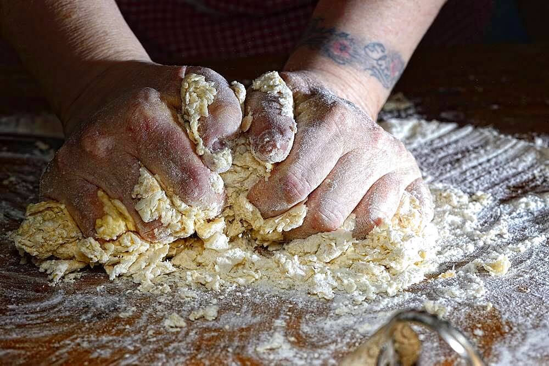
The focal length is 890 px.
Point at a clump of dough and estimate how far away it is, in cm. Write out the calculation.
Location: (234, 234)
Endpoints: (26, 221), (494, 264)
Span in the image = sqrt((494 - 26)^2 + (264 - 221)^2) = 470 px
Real span ≈ 27.0 cm
Depth = focal length * real span / span in the image = 890 * 27.0 / 470 = 51.1 cm
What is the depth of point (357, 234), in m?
0.521
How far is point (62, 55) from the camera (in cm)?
60.7
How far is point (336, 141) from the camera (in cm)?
51.8
